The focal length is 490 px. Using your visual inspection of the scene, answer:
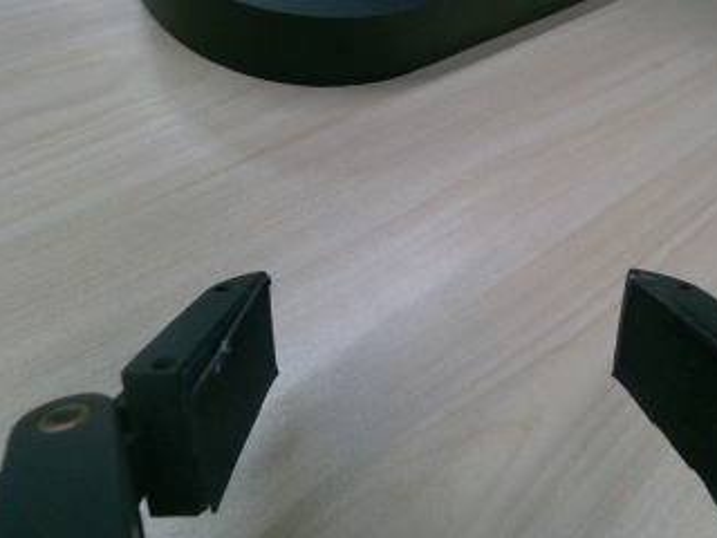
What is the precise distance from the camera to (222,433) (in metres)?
0.076

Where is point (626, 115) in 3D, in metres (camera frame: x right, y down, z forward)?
(0.113, -0.065, 0.195)

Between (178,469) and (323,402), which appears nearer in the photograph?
(178,469)

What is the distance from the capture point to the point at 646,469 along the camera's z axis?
13.0 cm

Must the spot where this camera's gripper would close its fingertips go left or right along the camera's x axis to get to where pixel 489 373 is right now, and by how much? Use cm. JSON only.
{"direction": "right", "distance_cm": 2.0}

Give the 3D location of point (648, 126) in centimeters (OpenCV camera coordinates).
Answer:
(12.2, -6.0, 19.4)

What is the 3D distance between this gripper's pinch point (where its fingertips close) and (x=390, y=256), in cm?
4.6

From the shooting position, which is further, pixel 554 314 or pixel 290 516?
pixel 554 314

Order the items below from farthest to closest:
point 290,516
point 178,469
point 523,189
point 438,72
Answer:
1. point 438,72
2. point 523,189
3. point 290,516
4. point 178,469

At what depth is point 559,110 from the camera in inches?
7.61

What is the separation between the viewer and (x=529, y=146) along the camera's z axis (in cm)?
18.3

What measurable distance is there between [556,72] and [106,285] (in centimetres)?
19.1

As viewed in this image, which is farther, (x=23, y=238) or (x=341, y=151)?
(x=341, y=151)

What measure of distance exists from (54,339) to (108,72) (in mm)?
99

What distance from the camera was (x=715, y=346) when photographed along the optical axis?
68mm

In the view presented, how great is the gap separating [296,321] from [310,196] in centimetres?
4.4

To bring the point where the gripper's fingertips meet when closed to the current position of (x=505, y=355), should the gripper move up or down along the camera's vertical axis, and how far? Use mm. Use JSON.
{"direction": "down", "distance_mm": 18}

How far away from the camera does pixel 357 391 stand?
0.446 feet

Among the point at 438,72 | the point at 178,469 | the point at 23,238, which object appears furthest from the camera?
the point at 438,72

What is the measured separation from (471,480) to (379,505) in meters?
0.025

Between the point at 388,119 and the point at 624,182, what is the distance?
93mm

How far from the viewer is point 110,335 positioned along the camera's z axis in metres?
0.138

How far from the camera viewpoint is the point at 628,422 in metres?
0.136

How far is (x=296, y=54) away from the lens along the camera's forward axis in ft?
0.568

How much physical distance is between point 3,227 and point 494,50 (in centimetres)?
19.0

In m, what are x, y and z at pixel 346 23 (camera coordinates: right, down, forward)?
(-0.004, -0.083, 0.164)

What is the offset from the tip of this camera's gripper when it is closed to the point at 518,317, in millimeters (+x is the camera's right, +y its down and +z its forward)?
(31, 8, 37)
